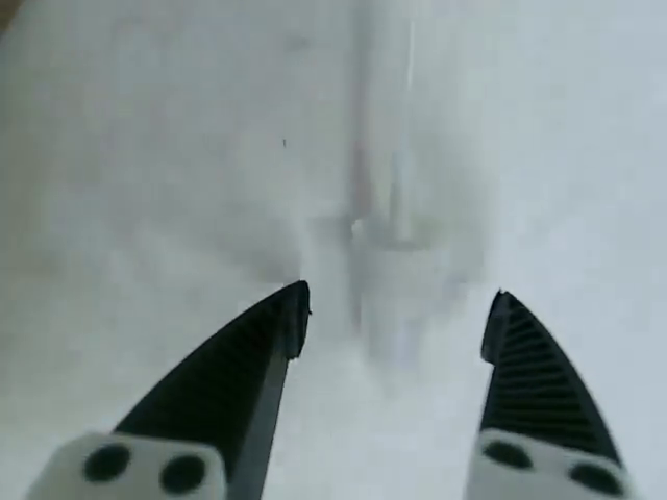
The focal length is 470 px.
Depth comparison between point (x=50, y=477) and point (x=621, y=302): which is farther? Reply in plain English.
I'd go with point (x=621, y=302).
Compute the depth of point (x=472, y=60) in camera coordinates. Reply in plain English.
125mm.
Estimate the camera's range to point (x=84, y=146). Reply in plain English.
Approximately 124mm.
